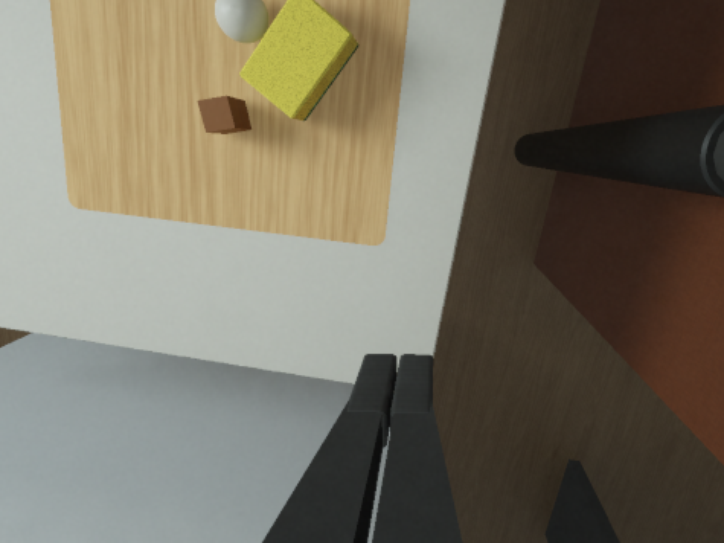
**Would you need to slide right to line up with pixel (185, 186)?
a: Yes
b: No**
b

**In the image from the wrist camera, what shift lines the gripper up on the block located at (224, 115)?
a: 17.2 cm to the left, 9.4 cm down
b: 17.2 cm to the left, 9.4 cm up
c: 17.2 cm to the right, 9.4 cm up
d: 17.2 cm to the right, 9.4 cm down**
b

**Left/right offset of the sponge located at (299, 57) with respect to the end effector?
a: 10.3 cm to the left
b: 10.3 cm to the right**
a

**How far is the fingertip position from the ball?
a: 35.5 cm
b: 20.7 cm**
a

**Looking through the gripper camera, what's the vertical distance between the gripper's aim line and the sponge located at (299, 57)?
a: 13.9 cm up
b: 13.9 cm down**
a

